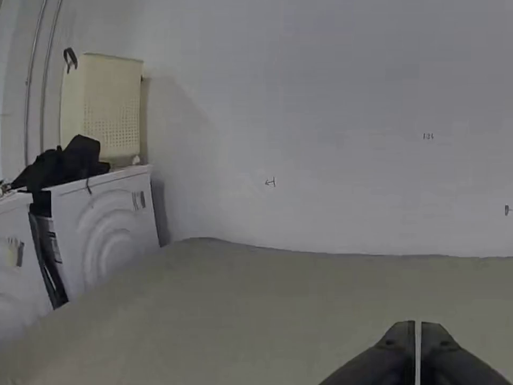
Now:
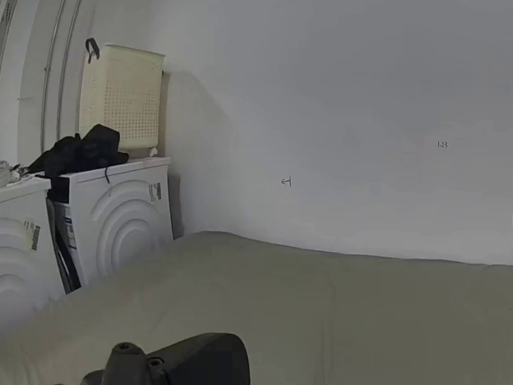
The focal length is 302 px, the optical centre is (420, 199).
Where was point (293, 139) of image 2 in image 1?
[276, 139]
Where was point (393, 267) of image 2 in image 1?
[384, 265]
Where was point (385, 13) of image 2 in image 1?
[364, 5]
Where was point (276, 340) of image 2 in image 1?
[264, 347]
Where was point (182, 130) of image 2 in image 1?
[165, 136]
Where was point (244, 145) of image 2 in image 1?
[226, 148]
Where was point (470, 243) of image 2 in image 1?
[462, 236]
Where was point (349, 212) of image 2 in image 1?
[337, 211]
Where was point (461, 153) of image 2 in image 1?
[448, 145]
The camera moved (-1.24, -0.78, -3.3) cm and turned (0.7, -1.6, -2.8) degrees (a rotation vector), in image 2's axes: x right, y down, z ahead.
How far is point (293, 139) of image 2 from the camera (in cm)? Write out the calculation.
Match in image 1: (276, 139)
Lens distortion: too large to triangulate
Estimated depth ≈ 115.8 cm
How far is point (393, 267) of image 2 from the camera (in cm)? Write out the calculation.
Match in image 1: (384, 265)
Lens distortion: small
Corrected for the turn = (384, 265) rotated by (-0.7, 1.6, 2.8) degrees = (389, 267)
Disparity in x = 389 - 393 = -4 px, too small to triangulate
Estimated depth ≈ 107.2 cm
